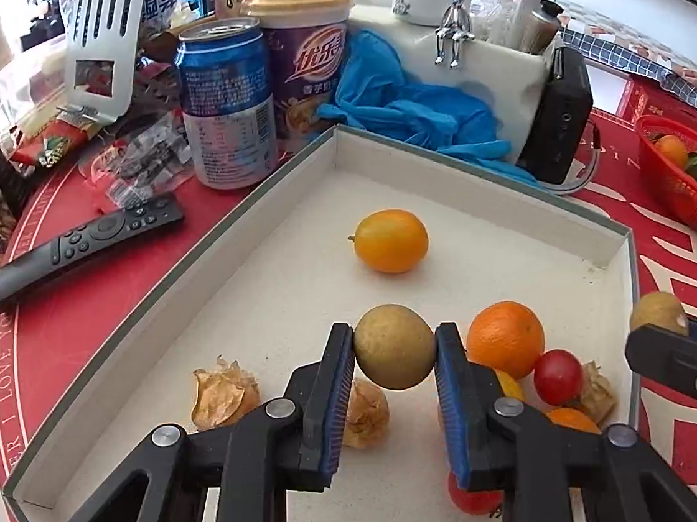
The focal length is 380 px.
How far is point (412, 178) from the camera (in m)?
0.248
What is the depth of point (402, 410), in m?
0.150
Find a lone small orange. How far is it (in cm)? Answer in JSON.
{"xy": [391, 240], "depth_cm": 18.6}
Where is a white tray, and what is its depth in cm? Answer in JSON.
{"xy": [613, 245], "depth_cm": 21.1}
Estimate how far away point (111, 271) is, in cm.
18.9
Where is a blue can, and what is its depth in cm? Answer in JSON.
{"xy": [228, 108], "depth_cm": 20.6}
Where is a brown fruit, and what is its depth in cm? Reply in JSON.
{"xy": [394, 353], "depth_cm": 10.5}
